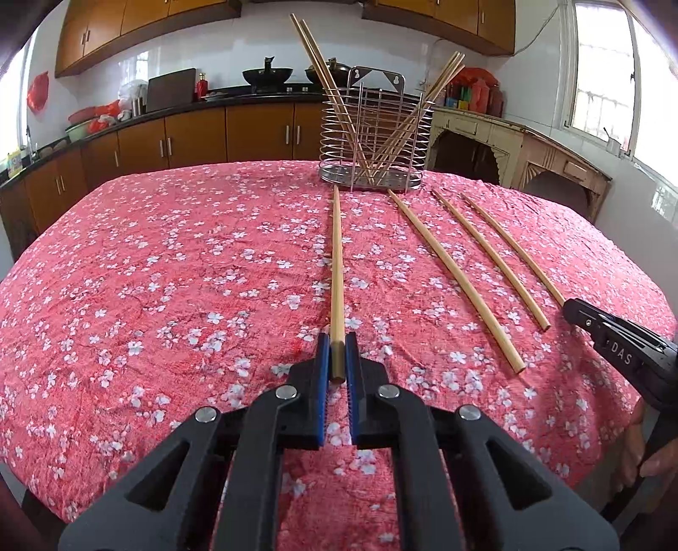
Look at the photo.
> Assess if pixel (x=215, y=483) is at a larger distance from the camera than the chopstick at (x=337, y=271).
no
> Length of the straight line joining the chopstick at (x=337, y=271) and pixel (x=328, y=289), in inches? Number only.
0.5
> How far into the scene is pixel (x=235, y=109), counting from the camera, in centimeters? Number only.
108.9
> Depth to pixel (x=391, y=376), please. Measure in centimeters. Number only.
12.0
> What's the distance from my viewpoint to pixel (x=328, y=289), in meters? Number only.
0.166
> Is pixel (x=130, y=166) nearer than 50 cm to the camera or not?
no
